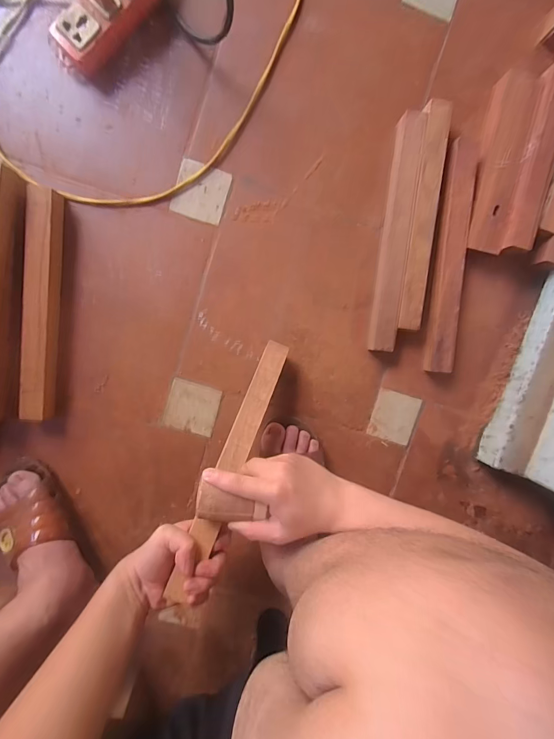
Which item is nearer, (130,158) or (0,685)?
(0,685)

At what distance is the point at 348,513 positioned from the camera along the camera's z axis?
0.37 metres

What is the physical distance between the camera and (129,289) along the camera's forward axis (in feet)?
1.72

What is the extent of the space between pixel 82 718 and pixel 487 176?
77.0 cm

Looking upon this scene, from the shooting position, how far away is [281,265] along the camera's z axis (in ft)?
1.75

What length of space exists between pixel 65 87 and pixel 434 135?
0.52 metres

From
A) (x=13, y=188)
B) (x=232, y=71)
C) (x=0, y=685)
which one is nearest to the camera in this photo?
(x=0, y=685)

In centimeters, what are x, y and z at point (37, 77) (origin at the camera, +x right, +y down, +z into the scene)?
(-33.1, -40.3, 49.0)

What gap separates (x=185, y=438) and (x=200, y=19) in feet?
1.92

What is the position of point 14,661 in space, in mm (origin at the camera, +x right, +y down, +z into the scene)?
(-283, 315, 382)

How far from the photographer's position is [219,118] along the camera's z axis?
0.51 meters

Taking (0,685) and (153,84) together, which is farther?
(153,84)

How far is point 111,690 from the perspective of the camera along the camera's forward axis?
32.7cm

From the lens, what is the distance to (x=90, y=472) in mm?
541

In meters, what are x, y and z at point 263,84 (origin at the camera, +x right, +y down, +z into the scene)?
(-0.020, -0.406, 0.504)

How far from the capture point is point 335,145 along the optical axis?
1.731 feet

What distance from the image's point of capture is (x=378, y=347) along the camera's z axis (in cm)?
52.0

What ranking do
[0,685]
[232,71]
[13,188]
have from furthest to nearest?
[232,71]
[13,188]
[0,685]

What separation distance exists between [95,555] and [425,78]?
0.88m

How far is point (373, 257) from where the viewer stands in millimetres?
545

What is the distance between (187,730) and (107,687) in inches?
3.87

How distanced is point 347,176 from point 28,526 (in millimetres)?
678
